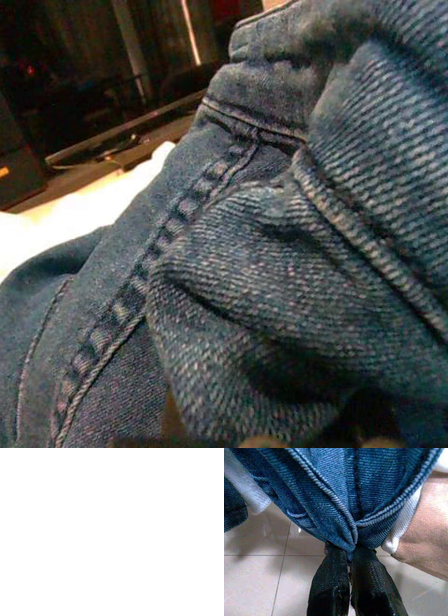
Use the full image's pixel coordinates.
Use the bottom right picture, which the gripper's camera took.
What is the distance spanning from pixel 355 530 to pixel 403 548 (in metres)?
0.034

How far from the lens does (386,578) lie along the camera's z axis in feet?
0.207

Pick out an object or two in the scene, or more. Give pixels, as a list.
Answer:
- beige cloth (428, 528)

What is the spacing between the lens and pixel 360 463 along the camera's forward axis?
2.46 inches

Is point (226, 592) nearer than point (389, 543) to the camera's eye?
No

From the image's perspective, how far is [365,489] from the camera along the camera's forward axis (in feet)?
0.218

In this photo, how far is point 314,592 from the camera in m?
0.062

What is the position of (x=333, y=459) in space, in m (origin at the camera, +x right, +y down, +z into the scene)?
(-0.001, -0.032, 0.063)

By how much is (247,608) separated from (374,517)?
857mm

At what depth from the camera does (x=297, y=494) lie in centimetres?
6.1

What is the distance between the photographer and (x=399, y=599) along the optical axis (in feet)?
0.205

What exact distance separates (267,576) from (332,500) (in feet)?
2.877

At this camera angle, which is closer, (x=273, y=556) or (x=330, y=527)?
(x=330, y=527)

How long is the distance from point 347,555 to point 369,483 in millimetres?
40

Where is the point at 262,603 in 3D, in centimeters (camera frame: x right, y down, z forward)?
(-36.8, 36.0, 70.9)

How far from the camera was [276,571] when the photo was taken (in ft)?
2.707

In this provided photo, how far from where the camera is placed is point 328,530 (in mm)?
73

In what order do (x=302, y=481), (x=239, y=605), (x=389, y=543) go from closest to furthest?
1. (x=302, y=481)
2. (x=389, y=543)
3. (x=239, y=605)
